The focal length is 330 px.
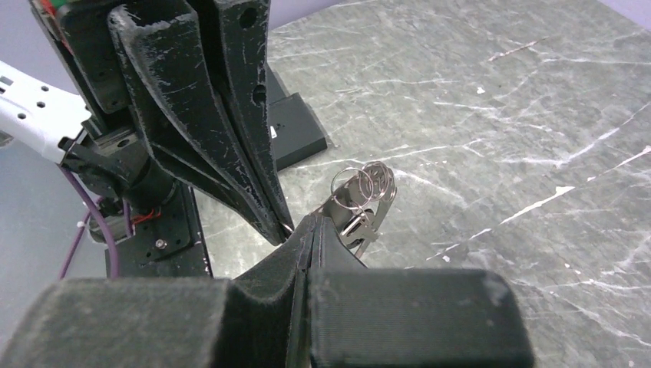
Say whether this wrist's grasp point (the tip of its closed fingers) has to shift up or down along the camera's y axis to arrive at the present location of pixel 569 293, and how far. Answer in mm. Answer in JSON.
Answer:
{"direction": "down", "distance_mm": 93}

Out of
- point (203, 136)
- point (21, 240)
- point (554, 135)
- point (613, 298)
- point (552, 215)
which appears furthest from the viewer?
point (21, 240)

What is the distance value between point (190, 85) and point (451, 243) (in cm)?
33.6

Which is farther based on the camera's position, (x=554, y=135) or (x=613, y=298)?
(x=554, y=135)

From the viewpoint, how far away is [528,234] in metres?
0.37

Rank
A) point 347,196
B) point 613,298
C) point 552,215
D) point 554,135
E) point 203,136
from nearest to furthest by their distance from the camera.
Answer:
point 203,136, point 347,196, point 613,298, point 552,215, point 554,135

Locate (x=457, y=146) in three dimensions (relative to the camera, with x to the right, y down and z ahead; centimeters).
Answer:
(16.6, -4.8, 43.9)

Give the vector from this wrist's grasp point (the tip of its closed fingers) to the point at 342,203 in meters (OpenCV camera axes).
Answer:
(0.012, -0.007, 0.040)

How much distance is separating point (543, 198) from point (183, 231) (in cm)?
44.2

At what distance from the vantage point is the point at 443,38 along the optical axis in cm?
54.5

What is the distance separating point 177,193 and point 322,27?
15.19 inches

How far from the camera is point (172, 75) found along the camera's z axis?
0.349ft

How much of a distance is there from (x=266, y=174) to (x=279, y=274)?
0.257ft

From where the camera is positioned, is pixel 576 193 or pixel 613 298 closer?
pixel 613 298

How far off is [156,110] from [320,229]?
0.276ft

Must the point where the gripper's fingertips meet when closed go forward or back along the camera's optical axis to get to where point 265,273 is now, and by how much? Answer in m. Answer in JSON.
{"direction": "back", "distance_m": 0.067}

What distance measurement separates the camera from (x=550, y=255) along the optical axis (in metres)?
0.35

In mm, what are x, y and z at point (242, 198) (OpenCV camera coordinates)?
(-43, 8, 163)

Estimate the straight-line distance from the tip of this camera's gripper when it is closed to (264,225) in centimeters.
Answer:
3.3

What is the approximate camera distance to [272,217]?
0.17 meters

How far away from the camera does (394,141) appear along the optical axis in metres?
0.46

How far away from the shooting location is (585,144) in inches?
16.24

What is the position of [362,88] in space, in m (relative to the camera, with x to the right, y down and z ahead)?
(0.048, -0.145, 0.515)

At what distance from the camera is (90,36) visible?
0.311ft

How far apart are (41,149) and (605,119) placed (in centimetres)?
64.6

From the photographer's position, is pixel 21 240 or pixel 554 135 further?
pixel 21 240

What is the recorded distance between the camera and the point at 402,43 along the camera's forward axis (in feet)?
1.82
